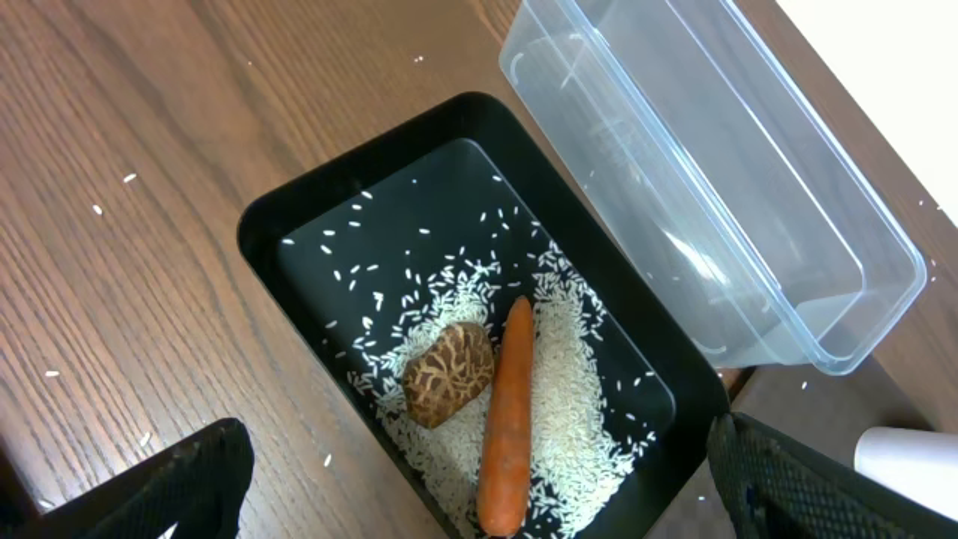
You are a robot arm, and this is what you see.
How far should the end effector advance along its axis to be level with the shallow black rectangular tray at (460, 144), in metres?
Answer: 0.280m
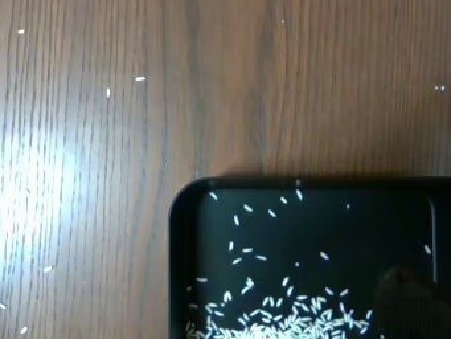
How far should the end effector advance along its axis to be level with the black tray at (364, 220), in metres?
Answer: 0.164m
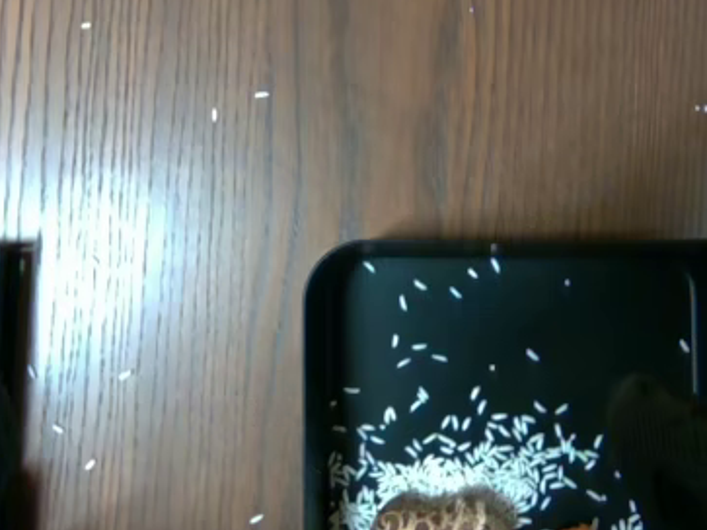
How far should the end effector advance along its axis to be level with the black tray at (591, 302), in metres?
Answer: 0.164m
